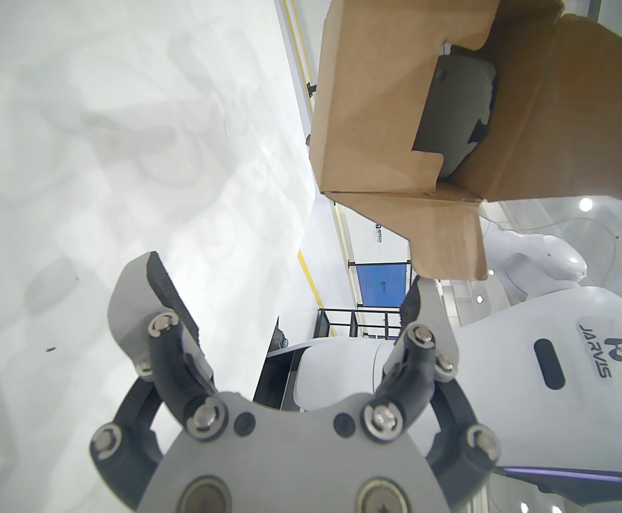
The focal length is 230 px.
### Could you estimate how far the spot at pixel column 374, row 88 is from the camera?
About 8.5 centimetres.

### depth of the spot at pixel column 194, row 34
About 23.5 centimetres.

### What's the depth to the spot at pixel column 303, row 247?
About 226.9 centimetres.

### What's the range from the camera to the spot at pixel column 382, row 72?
About 8.1 centimetres.

